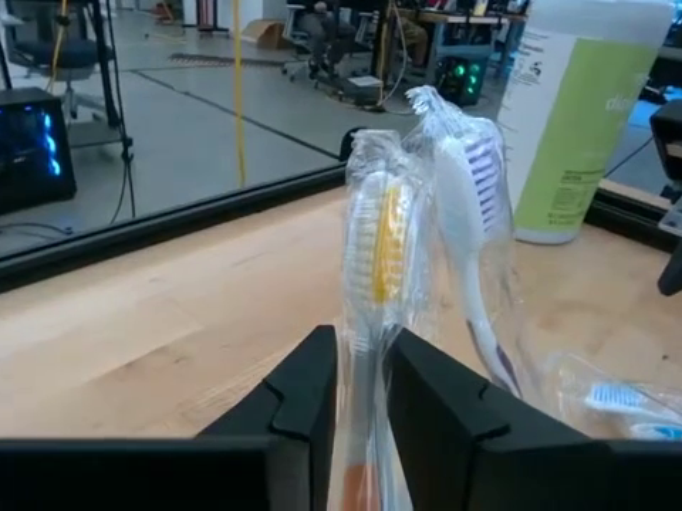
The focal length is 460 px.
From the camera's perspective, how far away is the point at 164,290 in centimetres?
32.5

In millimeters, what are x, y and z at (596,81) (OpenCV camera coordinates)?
(203, -139, 379)

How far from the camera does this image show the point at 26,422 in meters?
0.22

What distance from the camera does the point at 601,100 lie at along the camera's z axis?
0.39 meters

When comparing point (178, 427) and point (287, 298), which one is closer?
point (178, 427)

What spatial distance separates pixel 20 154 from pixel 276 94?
2.77 m

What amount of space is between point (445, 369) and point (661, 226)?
0.50 meters

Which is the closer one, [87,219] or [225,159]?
[87,219]

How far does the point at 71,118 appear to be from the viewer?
2884mm

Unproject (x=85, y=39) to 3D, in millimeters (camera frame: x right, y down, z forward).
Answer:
(-1561, -1325, 2714)

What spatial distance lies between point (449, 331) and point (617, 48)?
0.838ft

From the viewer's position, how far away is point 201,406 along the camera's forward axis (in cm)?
24.3

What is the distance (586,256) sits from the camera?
45.0 cm

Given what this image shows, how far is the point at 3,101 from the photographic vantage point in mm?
1912

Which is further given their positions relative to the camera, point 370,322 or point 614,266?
point 614,266

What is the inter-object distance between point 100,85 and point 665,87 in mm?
3402

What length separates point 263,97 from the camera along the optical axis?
425.8 cm

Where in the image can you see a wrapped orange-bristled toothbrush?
(374,270)
